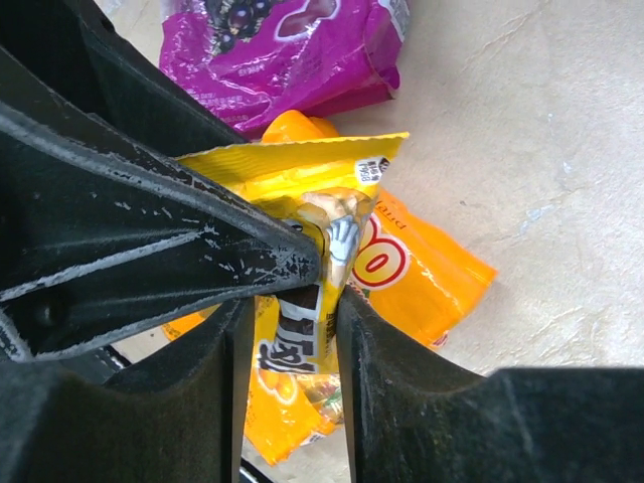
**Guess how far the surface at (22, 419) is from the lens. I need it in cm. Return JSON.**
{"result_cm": 3.1}

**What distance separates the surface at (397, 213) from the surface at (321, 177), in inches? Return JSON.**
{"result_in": 3.9}

